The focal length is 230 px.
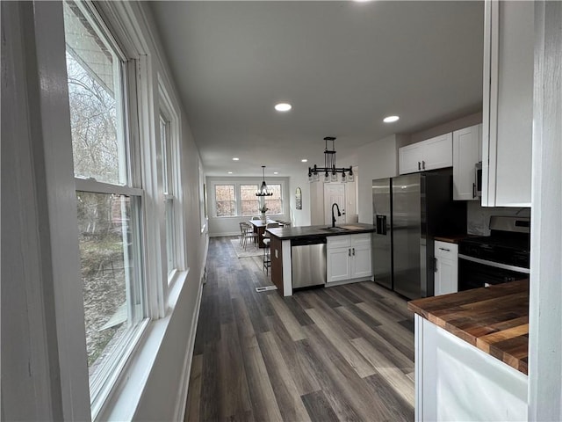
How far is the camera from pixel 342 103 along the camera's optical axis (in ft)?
8.32

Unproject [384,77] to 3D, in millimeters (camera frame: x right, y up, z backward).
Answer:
(893, 1151, -2021)

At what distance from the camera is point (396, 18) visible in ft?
4.41

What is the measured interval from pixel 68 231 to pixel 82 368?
0.89 ft

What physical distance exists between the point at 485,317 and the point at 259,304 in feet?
8.81

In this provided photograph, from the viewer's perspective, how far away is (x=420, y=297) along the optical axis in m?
3.06

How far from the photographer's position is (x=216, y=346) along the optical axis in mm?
2334

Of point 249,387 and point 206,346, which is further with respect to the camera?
point 206,346

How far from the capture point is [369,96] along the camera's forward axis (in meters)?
2.38

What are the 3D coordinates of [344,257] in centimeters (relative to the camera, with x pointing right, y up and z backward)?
(106, -77, -388)

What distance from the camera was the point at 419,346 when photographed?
3.93 feet

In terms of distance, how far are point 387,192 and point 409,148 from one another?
2.56 feet

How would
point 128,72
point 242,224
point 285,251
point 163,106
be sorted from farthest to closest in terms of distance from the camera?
point 242,224, point 285,251, point 163,106, point 128,72

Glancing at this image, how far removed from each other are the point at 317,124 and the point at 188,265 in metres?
2.43

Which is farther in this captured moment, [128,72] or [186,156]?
[186,156]

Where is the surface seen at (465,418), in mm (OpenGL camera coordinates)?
(787, -880, -995)

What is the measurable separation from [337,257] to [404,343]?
167cm

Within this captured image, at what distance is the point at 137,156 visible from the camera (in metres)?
1.19

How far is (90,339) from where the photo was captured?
0.73m

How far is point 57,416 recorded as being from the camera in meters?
0.35

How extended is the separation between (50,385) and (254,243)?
7688 mm

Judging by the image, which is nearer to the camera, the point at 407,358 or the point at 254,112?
the point at 407,358

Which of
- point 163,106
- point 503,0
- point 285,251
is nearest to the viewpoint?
point 503,0
